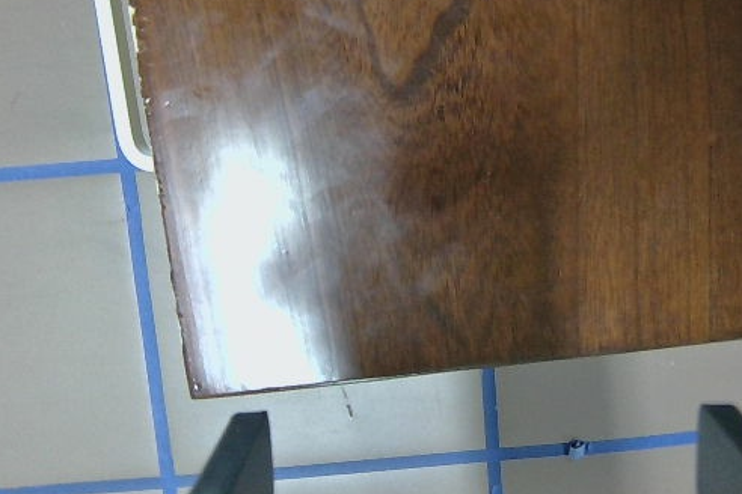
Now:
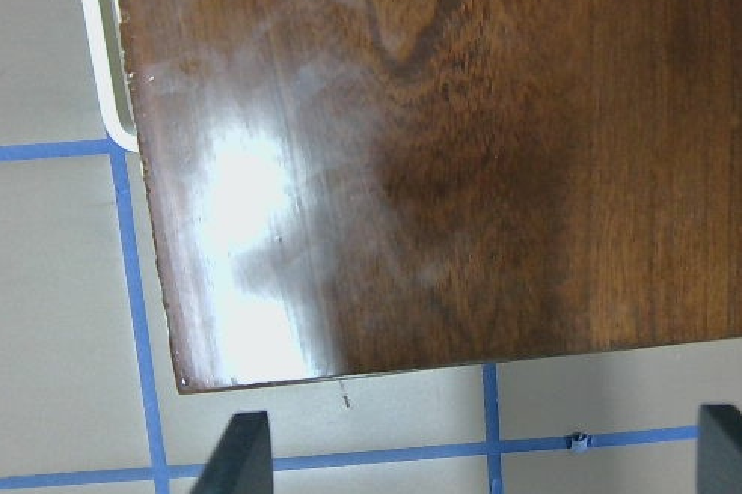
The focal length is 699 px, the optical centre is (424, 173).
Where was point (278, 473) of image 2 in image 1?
[282, 481]
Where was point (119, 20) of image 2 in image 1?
[136, 50]
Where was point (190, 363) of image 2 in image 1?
[202, 370]
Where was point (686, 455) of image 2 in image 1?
[684, 460]
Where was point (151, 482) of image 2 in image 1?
[160, 491]
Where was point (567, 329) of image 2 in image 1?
[558, 334]
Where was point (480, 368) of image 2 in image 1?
[478, 375]
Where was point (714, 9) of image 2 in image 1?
[690, 34]
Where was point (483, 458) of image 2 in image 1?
[483, 465]
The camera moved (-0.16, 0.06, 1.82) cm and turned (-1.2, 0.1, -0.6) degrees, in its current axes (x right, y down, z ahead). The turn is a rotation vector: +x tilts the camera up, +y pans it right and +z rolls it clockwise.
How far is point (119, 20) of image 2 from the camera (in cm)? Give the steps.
In image 1: (136, 50)
Lens distortion: small
Corrected for the turn = (136, 50) rotated by (1.2, -0.1, 0.6) degrees = (135, 32)
Shift in x = 135 - 119 = 16 px
Pixels from centre = 135 - 424 = -289 px
Depth = (focal length × move right - pixels from centre × move ahead) / shift = (699 × (-0.16) - (-289) × 1.82) / 16 = (-111.84 - (-525.98)) / 16 = 414.14 / 16 = 25.9 cm
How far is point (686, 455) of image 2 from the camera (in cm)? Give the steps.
In image 1: (684, 460)
Lens distortion: small
Corrected for the turn = (684, 460) rotated by (1.2, -0.1, 0.6) degrees = (678, 446)
Shift in y = 446 - 455 = -9 px, too small to triangulate
Estimated depth ≈ 51.6 cm
